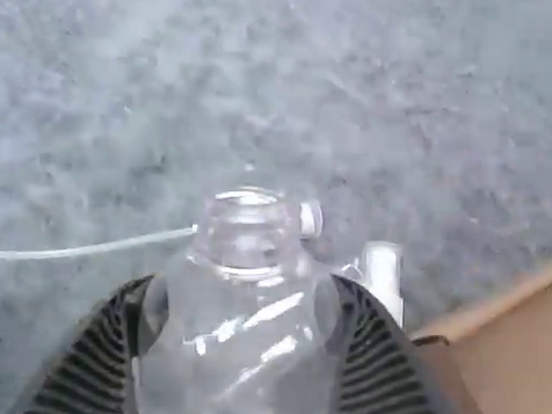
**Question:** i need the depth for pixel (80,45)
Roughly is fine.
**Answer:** Maybe 10in.

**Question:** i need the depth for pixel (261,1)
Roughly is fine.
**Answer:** Maybe 11in.

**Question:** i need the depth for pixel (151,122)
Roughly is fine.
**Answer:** Maybe 10in.

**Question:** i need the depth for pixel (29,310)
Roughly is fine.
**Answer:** Maybe 8in.

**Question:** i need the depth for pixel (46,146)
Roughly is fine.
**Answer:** Maybe 9in.

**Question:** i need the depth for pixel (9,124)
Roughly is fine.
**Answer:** Maybe 9in.

